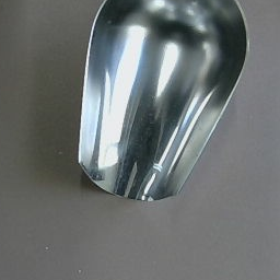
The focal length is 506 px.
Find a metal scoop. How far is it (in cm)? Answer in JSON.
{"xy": [161, 104], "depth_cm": 32.0}
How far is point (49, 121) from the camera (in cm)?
34.6
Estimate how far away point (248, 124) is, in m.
0.342
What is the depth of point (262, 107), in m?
0.343
